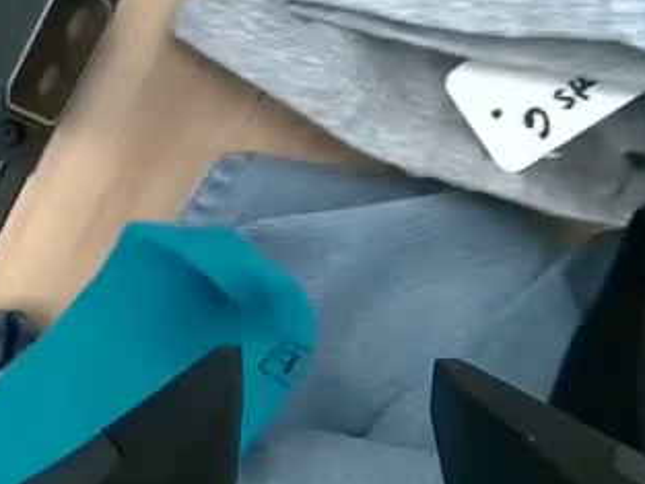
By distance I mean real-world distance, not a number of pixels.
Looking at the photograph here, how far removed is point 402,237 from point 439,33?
2.24 inches

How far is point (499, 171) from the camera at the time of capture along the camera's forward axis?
0.642 ft

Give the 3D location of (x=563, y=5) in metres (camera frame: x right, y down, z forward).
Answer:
(0.062, -0.061, 0.181)

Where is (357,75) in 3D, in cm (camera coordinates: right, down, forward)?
(1.0, -4.8, 19.8)

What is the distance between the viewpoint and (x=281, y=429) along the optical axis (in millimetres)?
162

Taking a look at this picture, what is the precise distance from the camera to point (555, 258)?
0.665ft

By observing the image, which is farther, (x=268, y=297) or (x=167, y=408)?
(x=268, y=297)

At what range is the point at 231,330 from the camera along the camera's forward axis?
15.6 centimetres

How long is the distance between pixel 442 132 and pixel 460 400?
0.118 metres

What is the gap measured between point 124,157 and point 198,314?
0.087 meters

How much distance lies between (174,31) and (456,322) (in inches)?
4.92

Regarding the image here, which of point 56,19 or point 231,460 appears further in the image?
point 56,19

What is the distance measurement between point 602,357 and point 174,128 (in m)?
0.151

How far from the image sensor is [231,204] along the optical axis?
202mm

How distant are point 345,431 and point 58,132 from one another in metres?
0.138

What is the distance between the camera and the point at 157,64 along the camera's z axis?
0.740 feet

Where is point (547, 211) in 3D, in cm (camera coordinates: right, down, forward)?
(6.3, -0.8, 19.4)

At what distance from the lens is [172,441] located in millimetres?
72

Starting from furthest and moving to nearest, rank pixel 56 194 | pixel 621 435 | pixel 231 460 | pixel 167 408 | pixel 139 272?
pixel 56 194, pixel 139 272, pixel 621 435, pixel 231 460, pixel 167 408

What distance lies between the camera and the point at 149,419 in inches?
3.06

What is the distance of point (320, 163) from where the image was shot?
0.722ft

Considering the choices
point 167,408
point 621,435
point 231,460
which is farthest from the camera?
point 621,435

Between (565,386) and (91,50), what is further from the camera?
(91,50)
